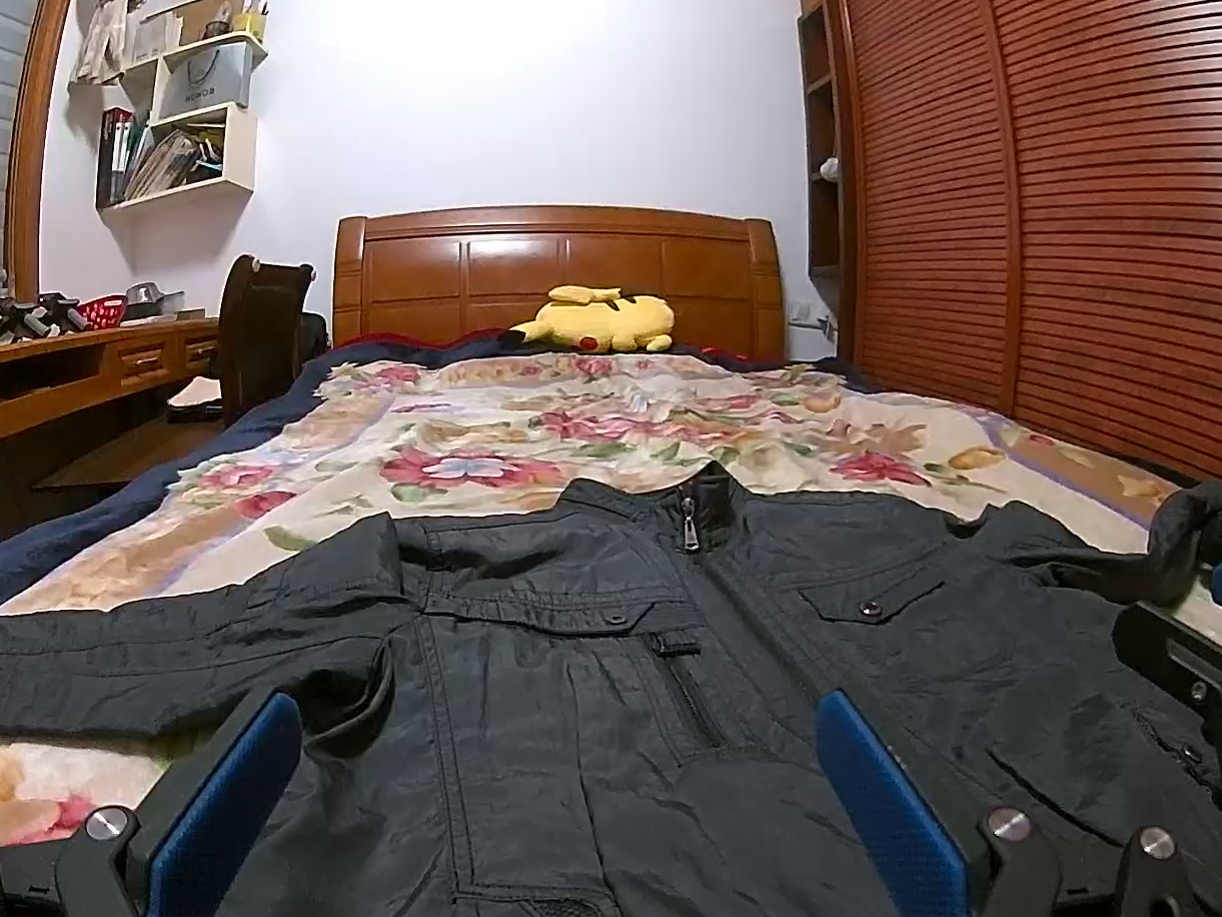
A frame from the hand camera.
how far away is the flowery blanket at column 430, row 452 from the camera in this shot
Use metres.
The flowery blanket at column 430, row 452 sits about 0.77 metres away.
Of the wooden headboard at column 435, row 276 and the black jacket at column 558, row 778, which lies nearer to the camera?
The black jacket is in front.
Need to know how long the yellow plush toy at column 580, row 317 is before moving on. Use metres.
About 0.37 metres, I think.
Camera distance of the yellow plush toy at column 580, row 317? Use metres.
I'd say 1.64 metres.
